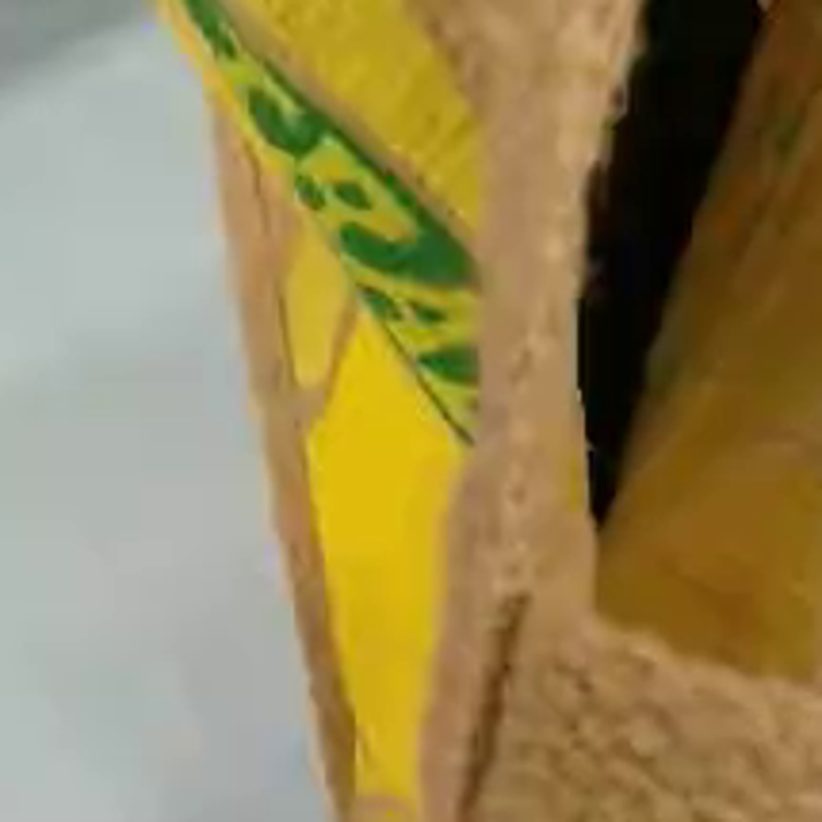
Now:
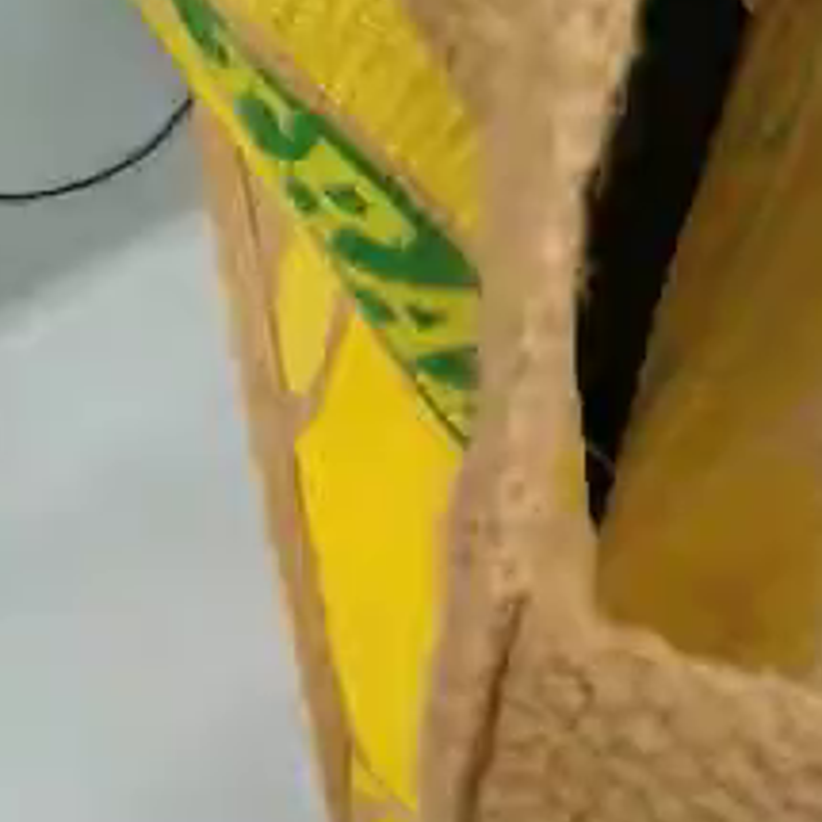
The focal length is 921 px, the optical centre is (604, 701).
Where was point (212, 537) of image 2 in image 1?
[178, 417]
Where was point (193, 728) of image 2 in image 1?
[158, 634]
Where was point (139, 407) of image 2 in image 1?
[91, 257]
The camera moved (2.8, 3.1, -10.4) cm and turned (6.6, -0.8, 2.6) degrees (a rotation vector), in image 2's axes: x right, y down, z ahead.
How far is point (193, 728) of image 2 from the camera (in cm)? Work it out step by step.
In image 1: (158, 634)
Lens distortion: small
Without the rotation = (158, 634) rotated by (-6.6, 0.8, -2.6) degrees = (174, 760)
Shift in y = 760 - 728 = 32 px
Pixels from centre = 760 - 701 = 59 px
Depth = (focal length · move down - pixels from centre · move ahead) / shift = (921 · 3.1 - 59 · (-10.4)) / 32 = (2855.1 - (-613.6)) / 32 = 3468.7 / 32 = 108.4 cm
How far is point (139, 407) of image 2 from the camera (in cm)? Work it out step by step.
In image 1: (91, 257)
Lens distortion: small
Without the rotation = (91, 257) rotated by (-6.6, 0.8, -2.6) degrees = (114, 406)
Shift in x = 114 - 139 = -25 px
Pixels from centre = 114 - 604 = -490 px
Depth = (focal length · move right - pixels from centre · move ahead) / shift = (921 · 2.8 - (-490) · (-10.4)) / (-25) = (2578.8 - 5096) / (-25) = -2517.2 / (-25) = 100.7 cm
